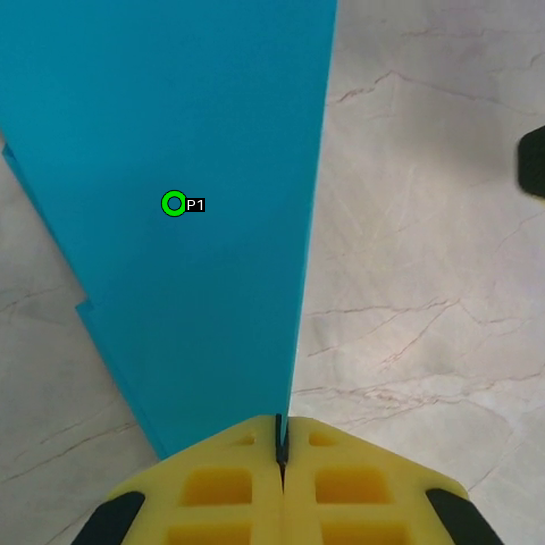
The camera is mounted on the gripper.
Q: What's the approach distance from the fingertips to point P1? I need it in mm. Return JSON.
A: {"value_mm": 39}
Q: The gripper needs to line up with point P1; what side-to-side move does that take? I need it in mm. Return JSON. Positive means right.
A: {"right_mm": -27}
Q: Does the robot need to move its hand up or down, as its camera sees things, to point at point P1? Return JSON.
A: {"value": "up"}
